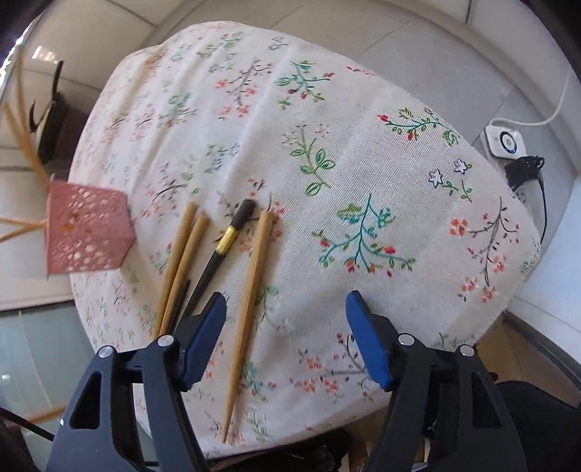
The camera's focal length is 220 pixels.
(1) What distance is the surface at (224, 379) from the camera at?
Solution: 0.156 metres
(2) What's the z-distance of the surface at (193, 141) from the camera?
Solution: 0.160 metres
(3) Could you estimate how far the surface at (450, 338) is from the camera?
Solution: 0.094 metres
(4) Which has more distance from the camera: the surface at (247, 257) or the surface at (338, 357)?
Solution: the surface at (247, 257)
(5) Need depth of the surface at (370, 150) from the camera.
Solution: 0.111 metres
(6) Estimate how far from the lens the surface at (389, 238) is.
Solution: 0.109 metres
